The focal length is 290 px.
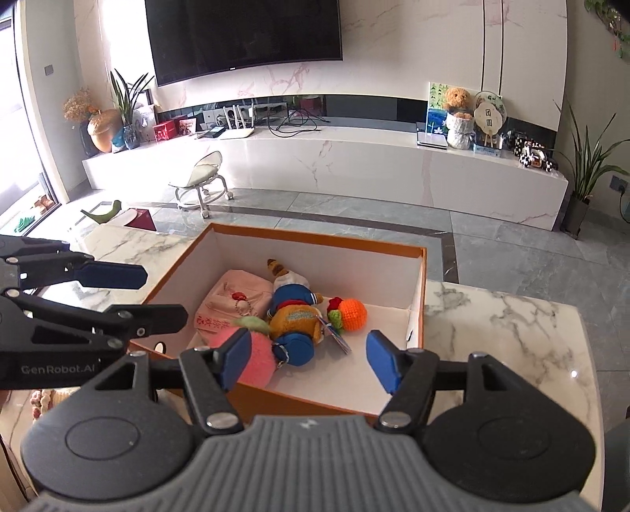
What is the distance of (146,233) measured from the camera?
62.0 centimetres

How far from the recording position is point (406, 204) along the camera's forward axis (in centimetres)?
140.3

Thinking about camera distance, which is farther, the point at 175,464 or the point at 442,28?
the point at 442,28

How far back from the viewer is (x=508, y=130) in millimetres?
1179

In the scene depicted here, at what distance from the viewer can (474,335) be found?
35.8 cm

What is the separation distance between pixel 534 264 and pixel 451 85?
941 mm

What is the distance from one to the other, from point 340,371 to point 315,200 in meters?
1.23

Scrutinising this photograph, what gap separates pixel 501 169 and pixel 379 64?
78.0 cm

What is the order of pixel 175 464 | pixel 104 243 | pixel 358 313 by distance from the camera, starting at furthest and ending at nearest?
pixel 104 243 → pixel 358 313 → pixel 175 464

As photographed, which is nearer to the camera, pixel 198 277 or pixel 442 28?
pixel 198 277

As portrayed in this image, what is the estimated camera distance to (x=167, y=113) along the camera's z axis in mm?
1721

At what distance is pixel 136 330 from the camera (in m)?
0.13

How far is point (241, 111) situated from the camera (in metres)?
1.53

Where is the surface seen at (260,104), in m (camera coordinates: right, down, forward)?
(-0.290, -0.930, 1.514)

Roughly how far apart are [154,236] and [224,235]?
30.9 cm

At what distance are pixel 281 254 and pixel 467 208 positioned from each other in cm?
124.9

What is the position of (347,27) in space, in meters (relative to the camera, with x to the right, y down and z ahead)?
(0.181, -1.177, 1.102)

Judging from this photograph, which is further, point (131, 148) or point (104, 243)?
point (131, 148)

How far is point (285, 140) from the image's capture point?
1.38 m

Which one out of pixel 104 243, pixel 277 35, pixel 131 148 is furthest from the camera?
pixel 131 148

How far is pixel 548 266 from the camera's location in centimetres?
99.5

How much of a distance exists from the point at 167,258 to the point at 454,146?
1.31 metres

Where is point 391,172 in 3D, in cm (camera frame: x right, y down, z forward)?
(38.7, -44.0, 132.2)
